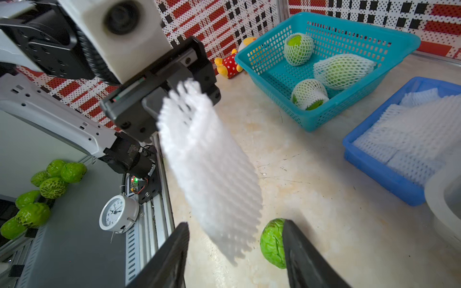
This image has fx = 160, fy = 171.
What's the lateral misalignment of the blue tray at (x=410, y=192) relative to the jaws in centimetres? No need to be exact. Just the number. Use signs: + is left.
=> -26
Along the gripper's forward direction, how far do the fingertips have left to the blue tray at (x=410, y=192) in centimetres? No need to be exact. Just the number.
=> 12
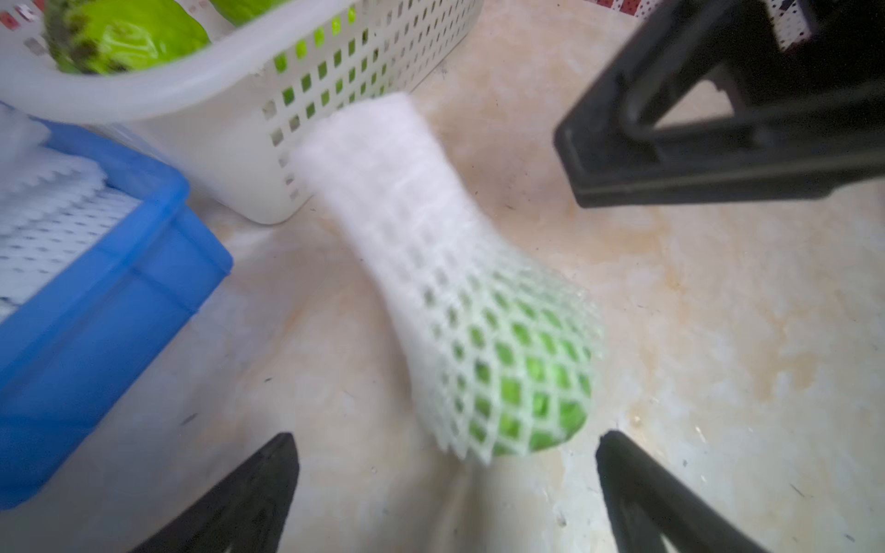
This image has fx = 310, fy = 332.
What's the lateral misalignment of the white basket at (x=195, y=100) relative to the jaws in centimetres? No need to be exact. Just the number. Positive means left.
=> 7
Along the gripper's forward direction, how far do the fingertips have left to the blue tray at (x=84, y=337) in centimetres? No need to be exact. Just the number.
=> 3
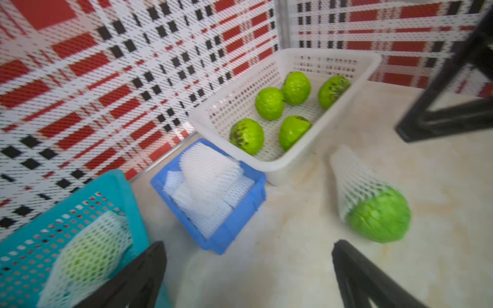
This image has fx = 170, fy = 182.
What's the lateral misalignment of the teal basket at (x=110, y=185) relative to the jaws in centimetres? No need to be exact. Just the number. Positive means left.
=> 25
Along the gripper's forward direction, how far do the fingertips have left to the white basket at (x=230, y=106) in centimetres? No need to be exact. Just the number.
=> 37
